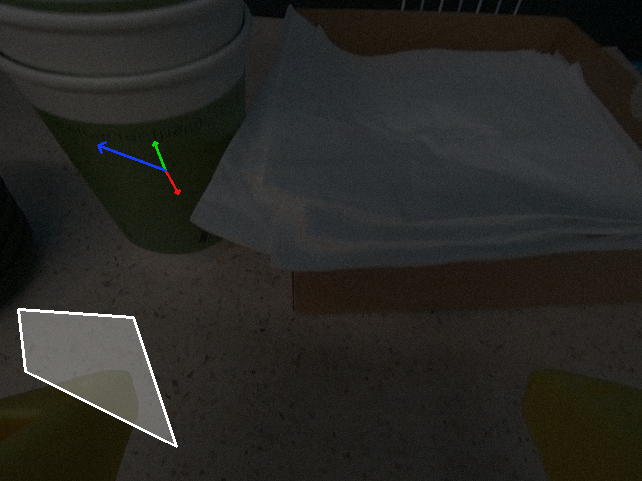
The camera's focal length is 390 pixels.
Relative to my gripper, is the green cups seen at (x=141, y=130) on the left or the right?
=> Left
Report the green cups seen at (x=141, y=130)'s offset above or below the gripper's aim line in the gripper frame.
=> 4.9 centimetres up
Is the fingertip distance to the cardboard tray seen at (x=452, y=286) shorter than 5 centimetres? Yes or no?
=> No
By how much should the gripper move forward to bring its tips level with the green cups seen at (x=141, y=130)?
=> 6.3 centimetres
